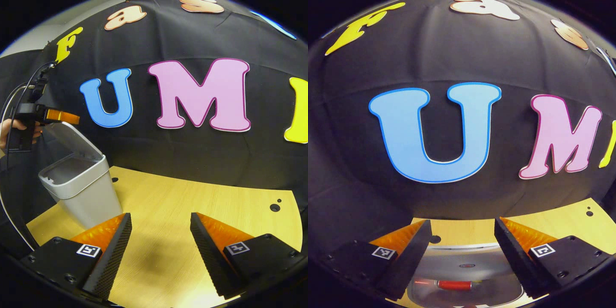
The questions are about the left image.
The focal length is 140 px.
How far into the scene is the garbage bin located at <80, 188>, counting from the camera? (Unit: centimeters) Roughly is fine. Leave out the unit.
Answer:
33
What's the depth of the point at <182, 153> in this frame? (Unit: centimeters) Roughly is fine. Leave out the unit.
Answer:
58
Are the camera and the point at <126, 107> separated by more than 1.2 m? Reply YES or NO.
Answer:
NO.
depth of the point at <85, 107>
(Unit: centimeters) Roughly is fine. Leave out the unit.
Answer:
64
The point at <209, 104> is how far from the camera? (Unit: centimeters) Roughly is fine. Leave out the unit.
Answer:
42
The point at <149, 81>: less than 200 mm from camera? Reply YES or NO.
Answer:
NO.
